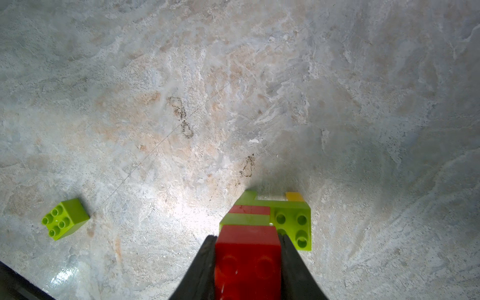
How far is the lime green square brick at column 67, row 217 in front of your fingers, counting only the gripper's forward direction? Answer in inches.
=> 3.2
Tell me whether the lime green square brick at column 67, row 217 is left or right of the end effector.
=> left
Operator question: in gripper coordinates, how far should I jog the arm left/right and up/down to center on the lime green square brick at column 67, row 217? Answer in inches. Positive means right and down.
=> (-8.4, 2.8)
